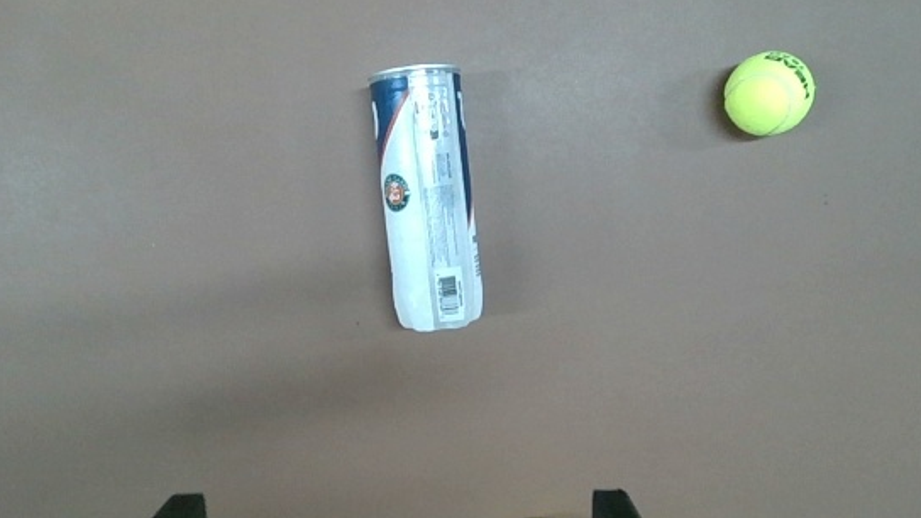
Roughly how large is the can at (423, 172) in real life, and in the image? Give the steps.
Physical size ≈ 20.5 cm
Edges: (412, 67), (441, 329)
Size in pixels = sqrt((441 - 412)^2 + (329 - 67)^2) = 264 px
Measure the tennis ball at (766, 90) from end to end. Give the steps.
Physical size ≈ 6.5 cm
Edges: (739, 64), (798, 122)
Size in pixels = sqrt((798 - 739)^2 + (122 - 64)^2) = 83 px
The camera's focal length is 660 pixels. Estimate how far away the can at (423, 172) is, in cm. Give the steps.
Distance = focal length * physical size / size in pixels = 660 * 20.5 / 264 = 51.2 cm
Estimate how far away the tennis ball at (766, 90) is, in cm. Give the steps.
Distance = focal length * physical size / size in pixels = 660 * 6.5 / 83 = 51.7 cm
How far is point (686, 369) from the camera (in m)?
0.596
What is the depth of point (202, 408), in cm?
61.3
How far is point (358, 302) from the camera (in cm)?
59.2
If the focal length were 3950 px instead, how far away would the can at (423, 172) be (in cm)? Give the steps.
Distance = focal length * physical size / size in pixels = 3950 * 20.5 / 264 = 306.7 cm
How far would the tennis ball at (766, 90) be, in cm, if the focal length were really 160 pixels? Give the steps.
Distance = focal length * physical size / size in pixels = 160 * 6.5 / 83 = 12.5 cm
